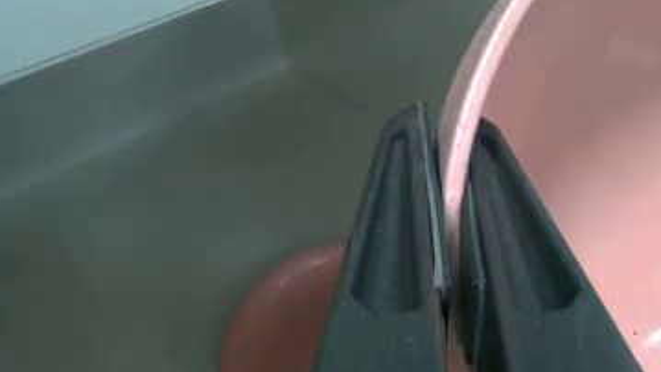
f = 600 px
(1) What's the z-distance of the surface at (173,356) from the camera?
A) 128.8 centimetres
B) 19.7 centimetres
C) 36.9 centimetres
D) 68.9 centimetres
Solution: C)
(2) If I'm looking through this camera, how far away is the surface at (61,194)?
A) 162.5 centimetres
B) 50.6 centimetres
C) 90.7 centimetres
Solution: B)
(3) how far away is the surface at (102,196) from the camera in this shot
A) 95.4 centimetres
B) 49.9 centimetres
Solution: B)
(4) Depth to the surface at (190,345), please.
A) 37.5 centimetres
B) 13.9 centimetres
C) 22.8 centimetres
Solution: A)
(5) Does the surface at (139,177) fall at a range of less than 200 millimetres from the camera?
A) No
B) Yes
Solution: A)
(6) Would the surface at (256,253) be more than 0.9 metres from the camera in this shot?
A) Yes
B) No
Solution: B)
